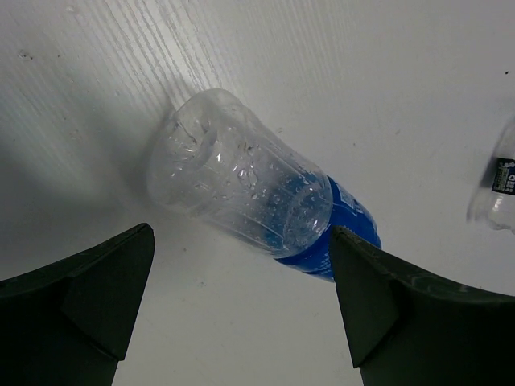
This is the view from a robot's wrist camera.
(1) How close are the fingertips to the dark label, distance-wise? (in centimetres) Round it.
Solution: 37 centimeters
